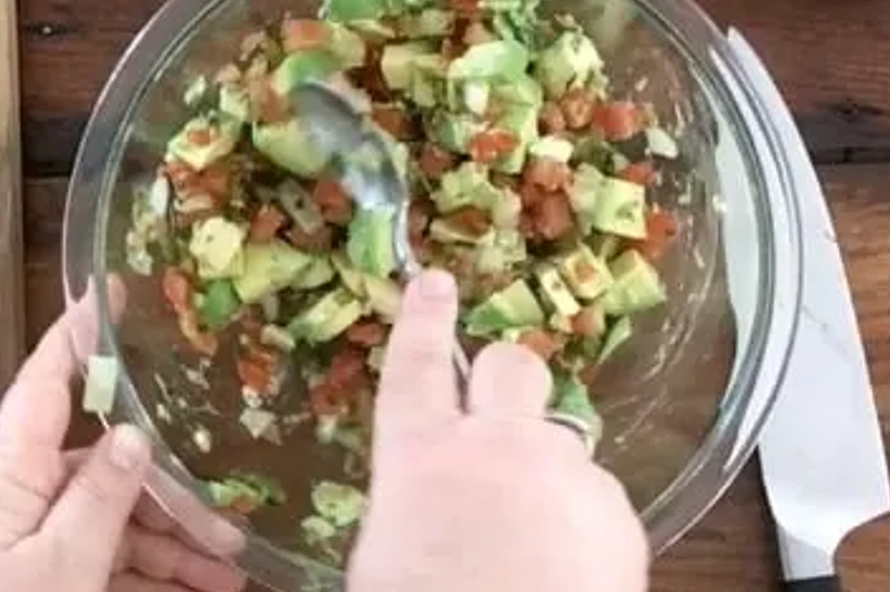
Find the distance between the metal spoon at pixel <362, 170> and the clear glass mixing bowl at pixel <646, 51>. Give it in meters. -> 0.109
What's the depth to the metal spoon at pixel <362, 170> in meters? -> 0.900
